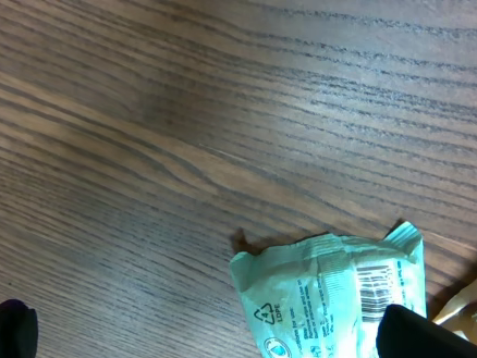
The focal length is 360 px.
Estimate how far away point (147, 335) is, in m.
0.188
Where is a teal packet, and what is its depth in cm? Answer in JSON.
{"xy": [319, 286], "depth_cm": 14.6}
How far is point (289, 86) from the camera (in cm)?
14.5
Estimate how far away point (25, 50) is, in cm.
15.4
